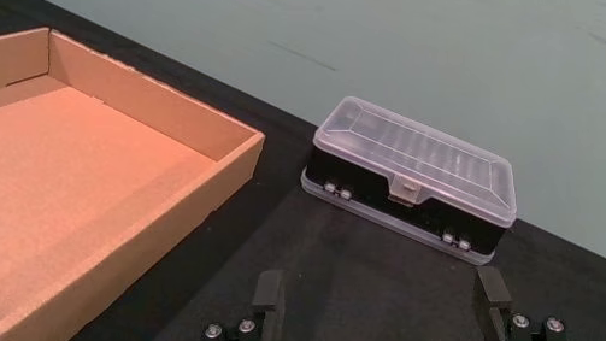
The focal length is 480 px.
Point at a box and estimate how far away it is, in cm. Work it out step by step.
Position in the image: (390, 170)
Edge pixels: (314, 138), (513, 221)
Span in the image = √((513 - 314)² + (221 - 138)²) = 216 px
Physical span ≈ 15.4 cm
Depth = focal length · physical span / span in the image = 480 · 15.4 / 216 = 34.2 cm
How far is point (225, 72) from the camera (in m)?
0.781
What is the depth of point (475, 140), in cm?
68.3
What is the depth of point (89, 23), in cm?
49.2
